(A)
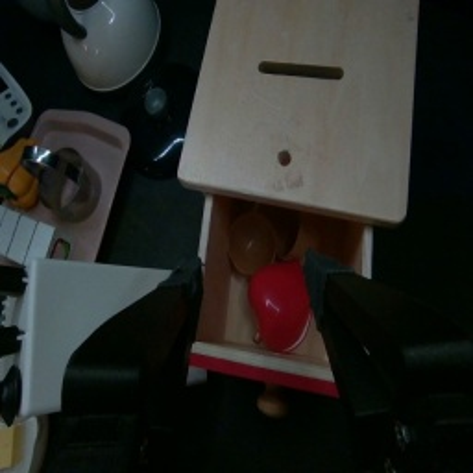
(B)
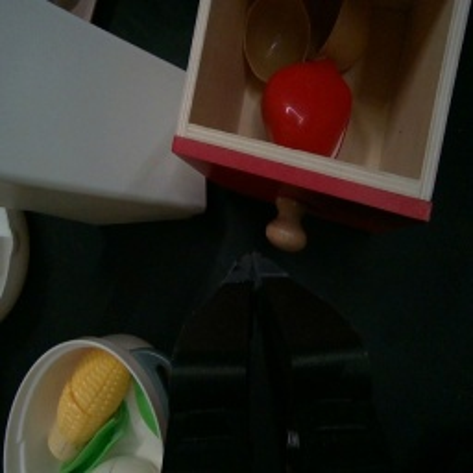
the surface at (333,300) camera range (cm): 21
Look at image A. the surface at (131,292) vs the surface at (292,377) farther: surface at (131,292)
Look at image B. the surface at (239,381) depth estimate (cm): 7
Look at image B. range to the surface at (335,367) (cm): 7
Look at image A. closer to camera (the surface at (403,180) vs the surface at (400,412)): surface at (400,412)
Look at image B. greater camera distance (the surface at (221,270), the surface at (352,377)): surface at (221,270)
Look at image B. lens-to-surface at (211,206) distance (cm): 23
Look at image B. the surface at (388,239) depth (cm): 20
